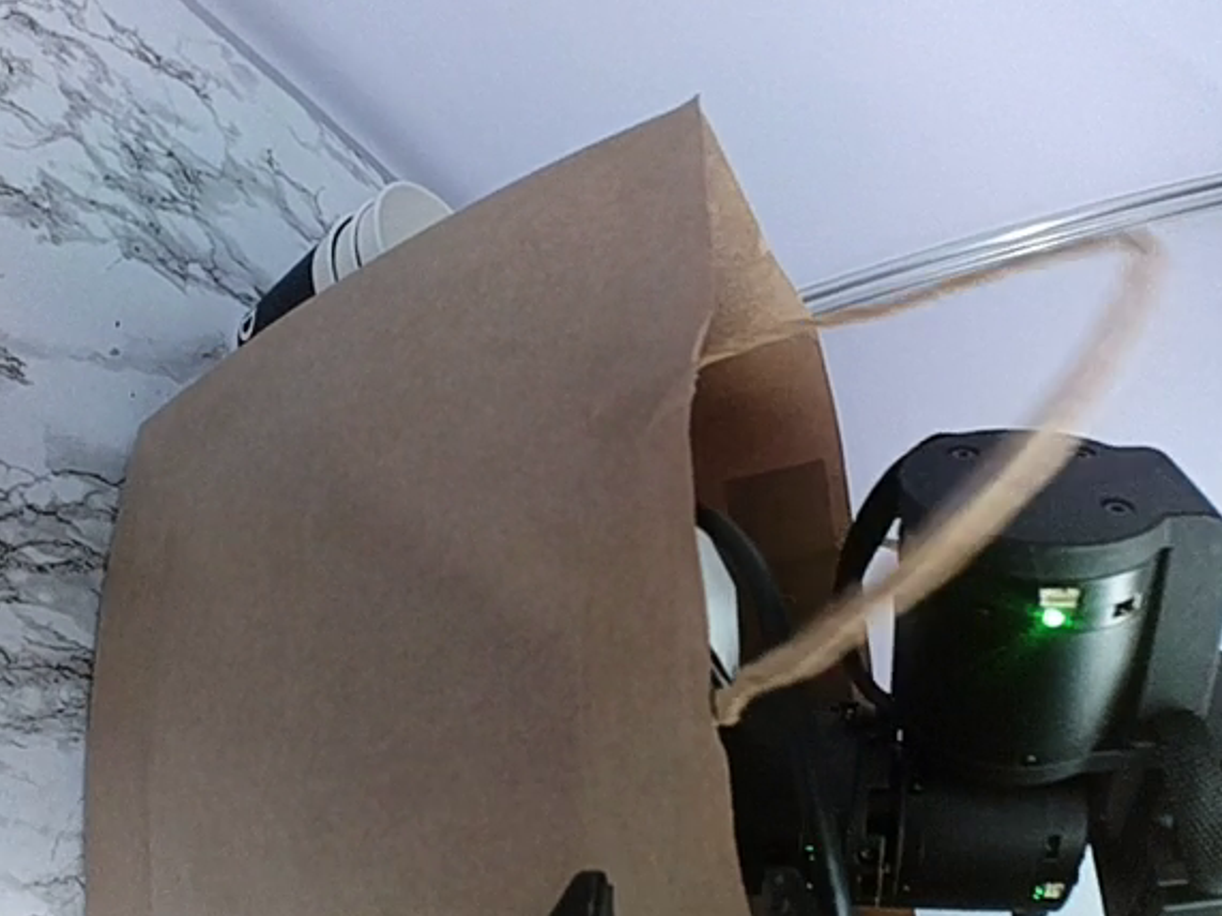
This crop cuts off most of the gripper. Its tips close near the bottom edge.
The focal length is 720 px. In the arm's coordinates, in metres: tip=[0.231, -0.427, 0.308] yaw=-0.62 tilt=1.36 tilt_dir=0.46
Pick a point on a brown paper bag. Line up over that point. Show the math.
Brown paper bag: at (399, 696)
Spot straight below the gripper: (35, 834)
Gap right in the picture ≈ 0.008 m
Gap up in the picture ≈ 0.045 m
Picture right, in the arm's axes = (cos(yaw), sin(yaw)) = (cos(-0.62), sin(-0.62)) = (0.814, -0.581)
Picture up, in the arm's axes = (-sin(yaw), cos(yaw)) = (0.581, 0.814)
Move = gap right × picture right + gap up × picture up = 0.008 × (0.814, -0.581) + 0.045 × (0.581, 0.814) = (0.033, 0.032) m
Target = tip + move = (0.231, -0.427) + (0.033, 0.032) = (0.264, -0.395) m
Length of the move = √(0.033² + 0.032²) = 0.046 m
Lined up before the move (within 0.02 m)? 0.046 ≥ 0.02, so no
